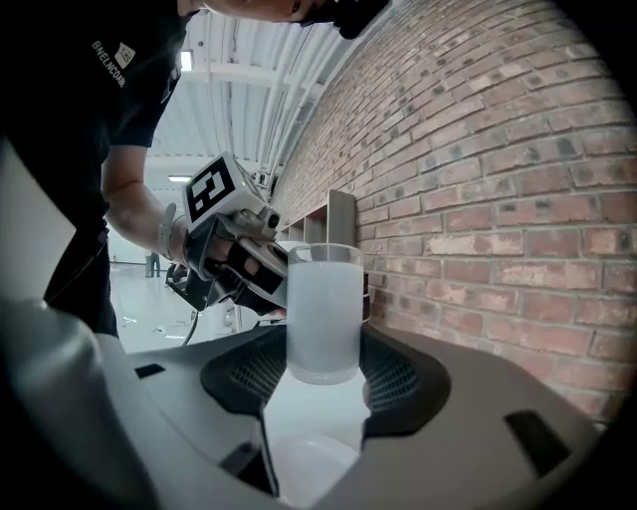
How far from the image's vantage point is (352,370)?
8.3cm

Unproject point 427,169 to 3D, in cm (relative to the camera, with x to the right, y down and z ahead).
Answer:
(29.7, -23.4, 34.5)

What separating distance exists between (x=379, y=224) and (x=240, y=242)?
498 mm

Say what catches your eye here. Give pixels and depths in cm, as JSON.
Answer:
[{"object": "cup", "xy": [325, 311], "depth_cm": 8.2}]

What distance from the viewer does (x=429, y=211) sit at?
35.4 cm

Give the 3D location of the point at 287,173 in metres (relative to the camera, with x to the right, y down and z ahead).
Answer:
(-0.540, -1.213, 2.142)

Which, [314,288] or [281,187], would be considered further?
[281,187]

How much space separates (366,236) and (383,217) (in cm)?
10.7

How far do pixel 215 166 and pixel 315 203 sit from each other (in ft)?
3.288

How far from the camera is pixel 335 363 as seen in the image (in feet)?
0.258

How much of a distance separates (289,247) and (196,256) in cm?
40.3

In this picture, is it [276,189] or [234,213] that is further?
[276,189]

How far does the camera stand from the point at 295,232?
108.7 cm

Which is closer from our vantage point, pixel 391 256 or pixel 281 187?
pixel 391 256

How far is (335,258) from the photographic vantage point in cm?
8.8

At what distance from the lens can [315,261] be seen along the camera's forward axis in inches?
3.46

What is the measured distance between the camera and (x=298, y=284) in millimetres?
90

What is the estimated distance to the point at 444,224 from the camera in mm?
317
